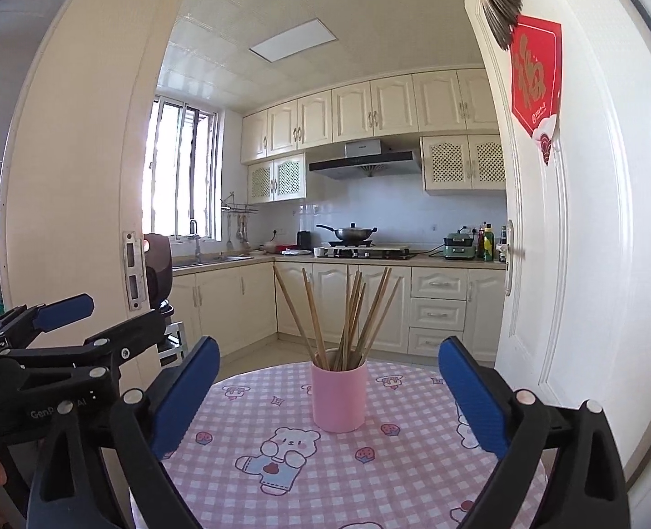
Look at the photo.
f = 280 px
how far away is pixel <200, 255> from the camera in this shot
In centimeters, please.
231.5 centimeters.
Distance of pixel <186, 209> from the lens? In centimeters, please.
232.3 centimeters.
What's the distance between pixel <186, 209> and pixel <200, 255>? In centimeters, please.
45.8 centimeters.
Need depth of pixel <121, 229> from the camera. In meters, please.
0.392 meters.
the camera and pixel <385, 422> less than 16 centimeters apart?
No.
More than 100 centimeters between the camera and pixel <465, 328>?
Yes.
